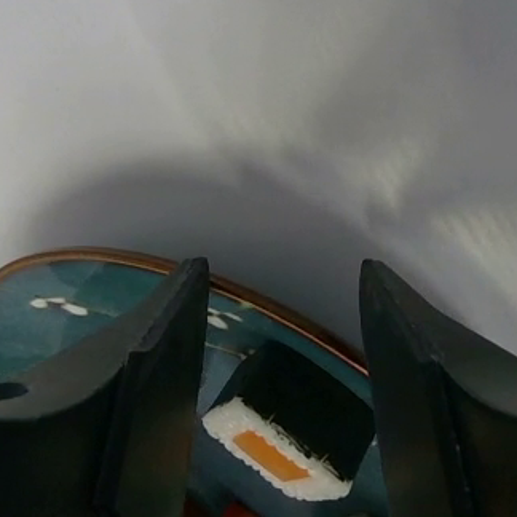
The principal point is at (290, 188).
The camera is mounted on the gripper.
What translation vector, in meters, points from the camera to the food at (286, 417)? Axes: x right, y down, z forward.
(-0.001, 0.061, 0.166)
